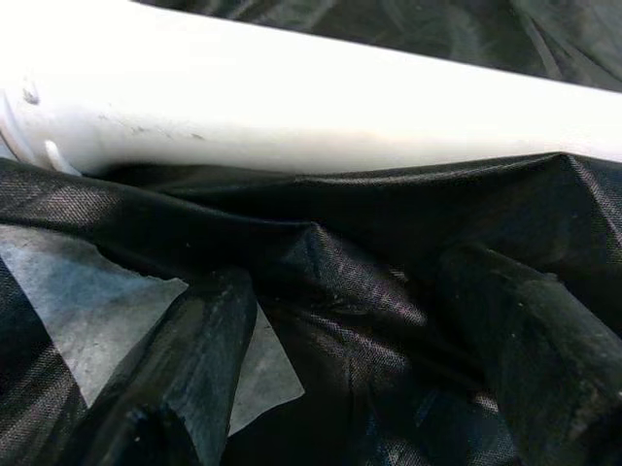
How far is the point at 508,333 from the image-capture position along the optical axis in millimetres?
72

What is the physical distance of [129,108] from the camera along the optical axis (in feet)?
0.279

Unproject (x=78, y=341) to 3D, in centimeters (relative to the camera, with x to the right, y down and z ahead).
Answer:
(-6.1, 2.8, 10.1)

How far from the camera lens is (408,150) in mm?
89

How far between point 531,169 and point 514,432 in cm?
5.8

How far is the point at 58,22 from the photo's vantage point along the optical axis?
8.0 cm

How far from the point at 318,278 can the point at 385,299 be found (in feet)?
0.060

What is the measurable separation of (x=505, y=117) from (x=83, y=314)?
0.382 feet

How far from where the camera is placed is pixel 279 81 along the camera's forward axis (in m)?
0.086

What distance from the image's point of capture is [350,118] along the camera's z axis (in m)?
0.088

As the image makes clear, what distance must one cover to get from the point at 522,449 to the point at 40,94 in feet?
0.372

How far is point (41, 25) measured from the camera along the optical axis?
0.259 feet

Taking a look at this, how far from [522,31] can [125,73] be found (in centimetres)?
18.0

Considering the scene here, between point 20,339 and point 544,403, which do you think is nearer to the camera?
point 544,403

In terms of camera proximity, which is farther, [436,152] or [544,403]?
[436,152]

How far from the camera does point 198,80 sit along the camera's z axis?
0.279ft

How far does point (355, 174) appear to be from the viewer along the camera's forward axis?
9.1cm

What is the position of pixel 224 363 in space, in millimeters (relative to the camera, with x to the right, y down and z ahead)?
(-17, 24, 73)

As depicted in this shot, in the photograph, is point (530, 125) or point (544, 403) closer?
point (544, 403)

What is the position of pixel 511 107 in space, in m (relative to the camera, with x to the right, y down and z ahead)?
(0.046, -0.030, 0.092)

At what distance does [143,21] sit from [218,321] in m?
0.065
